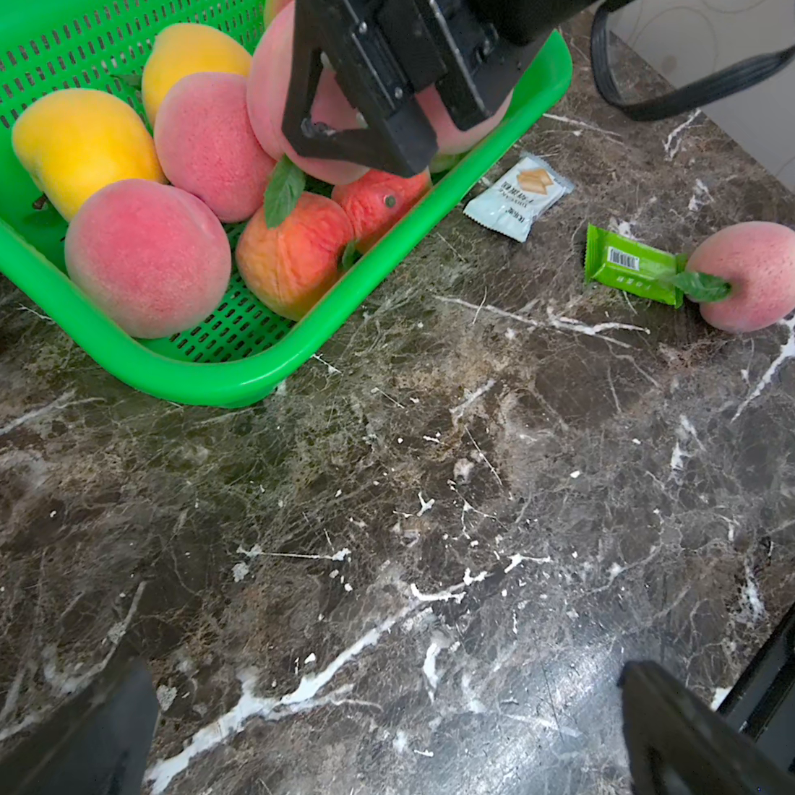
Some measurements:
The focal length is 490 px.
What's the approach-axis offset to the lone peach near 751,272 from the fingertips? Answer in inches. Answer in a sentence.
Counting only the direction the gripper points, the lone peach near 751,272 is ahead of the jaw tips by 11 inches.
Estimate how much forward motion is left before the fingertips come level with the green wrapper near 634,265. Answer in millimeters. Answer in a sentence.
For the fingertips to be even with the green wrapper near 634,265, the arm must advance 329 millimeters.
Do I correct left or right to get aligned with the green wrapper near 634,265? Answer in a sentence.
Relative to my fingers, the green wrapper near 634,265 is on my right.
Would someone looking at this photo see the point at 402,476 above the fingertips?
Yes.
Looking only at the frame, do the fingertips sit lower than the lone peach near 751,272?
Yes.
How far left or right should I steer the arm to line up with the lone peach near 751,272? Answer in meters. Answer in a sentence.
The side offset from the fingertips to the lone peach near 751,272 works out to 0.26 meters right.
